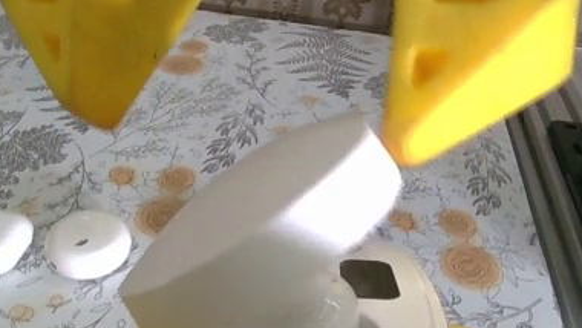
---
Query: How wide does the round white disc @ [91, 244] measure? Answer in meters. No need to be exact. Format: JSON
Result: {"estimate_m": 0.05}
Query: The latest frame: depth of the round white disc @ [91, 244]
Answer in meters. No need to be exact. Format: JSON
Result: {"estimate_m": 0.34}
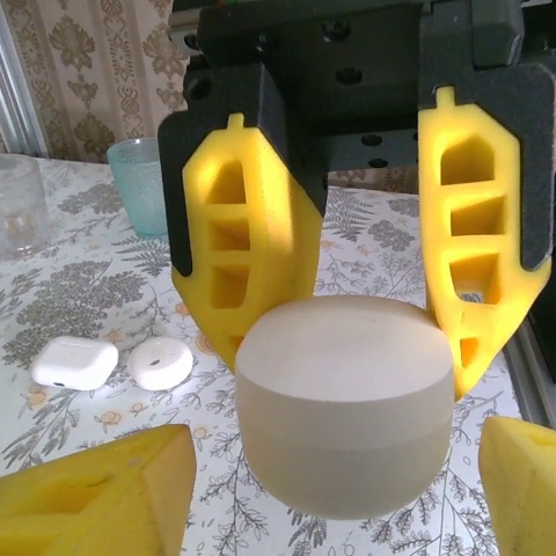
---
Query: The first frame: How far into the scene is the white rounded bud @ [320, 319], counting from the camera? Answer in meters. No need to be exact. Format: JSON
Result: {"estimate_m": 0.07}
